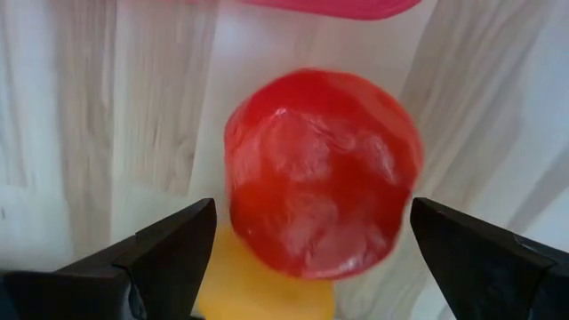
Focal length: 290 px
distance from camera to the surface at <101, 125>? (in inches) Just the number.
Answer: 6.1
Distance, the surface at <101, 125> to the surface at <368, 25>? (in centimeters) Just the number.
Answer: 14.5
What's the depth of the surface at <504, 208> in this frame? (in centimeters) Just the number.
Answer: 16.9
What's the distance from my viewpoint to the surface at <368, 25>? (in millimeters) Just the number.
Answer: 129
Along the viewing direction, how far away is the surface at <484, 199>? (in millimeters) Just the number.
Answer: 166
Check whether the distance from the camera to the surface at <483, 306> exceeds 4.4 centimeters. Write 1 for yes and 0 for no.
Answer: 1
